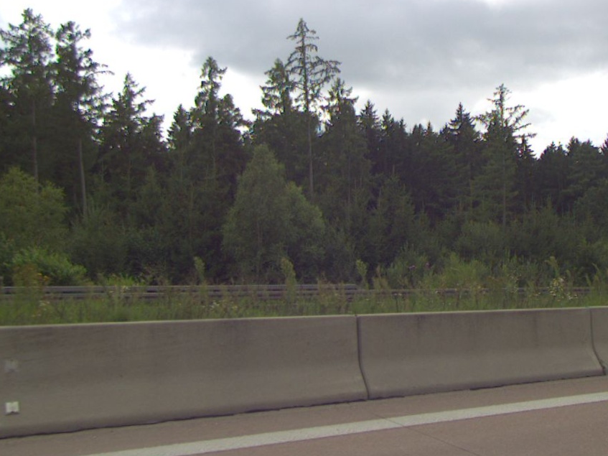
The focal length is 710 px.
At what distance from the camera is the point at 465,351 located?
7.88m

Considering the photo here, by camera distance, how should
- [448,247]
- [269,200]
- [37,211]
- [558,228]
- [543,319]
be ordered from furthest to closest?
[558,228] > [448,247] > [269,200] > [37,211] > [543,319]

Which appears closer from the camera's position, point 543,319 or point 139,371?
point 139,371

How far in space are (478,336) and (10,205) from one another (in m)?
35.8

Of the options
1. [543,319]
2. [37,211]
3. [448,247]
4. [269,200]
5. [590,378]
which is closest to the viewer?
[590,378]

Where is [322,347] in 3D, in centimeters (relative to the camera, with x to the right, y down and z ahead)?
(19, 115, 704)

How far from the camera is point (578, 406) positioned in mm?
6520

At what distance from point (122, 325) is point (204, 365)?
0.84 metres

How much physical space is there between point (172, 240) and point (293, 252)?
24.6 ft

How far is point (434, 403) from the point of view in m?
6.70

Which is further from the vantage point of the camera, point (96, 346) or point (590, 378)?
point (590, 378)

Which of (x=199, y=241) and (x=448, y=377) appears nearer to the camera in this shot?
(x=448, y=377)

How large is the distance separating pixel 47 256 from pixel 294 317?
21.7 meters

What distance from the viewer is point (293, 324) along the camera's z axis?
6928 millimetres

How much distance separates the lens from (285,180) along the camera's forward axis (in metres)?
45.6

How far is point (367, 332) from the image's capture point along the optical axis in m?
7.31

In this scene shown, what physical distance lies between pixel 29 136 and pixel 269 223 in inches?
1612

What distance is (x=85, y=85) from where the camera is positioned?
2955 inches

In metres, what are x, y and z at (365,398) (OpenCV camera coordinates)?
(0.61, 1.62, 6.96)

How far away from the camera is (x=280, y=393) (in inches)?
261

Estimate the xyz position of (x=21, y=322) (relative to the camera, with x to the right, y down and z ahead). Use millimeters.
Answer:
(-2362, 769, 6040)

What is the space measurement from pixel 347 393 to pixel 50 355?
2.76 m

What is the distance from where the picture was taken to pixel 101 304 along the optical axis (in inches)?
257
